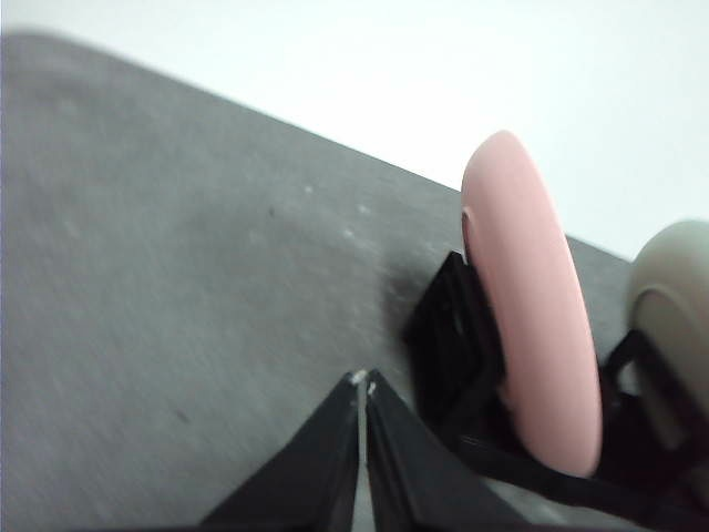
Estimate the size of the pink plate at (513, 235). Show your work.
Real size ≈ 17.8 cm
Edges: (489, 139), (575, 474)
Apparent size = √((575 - 489)² + (474 - 139)²) = 346 px
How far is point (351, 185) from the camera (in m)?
0.601
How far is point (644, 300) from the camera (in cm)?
36.2
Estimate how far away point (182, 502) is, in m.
0.214
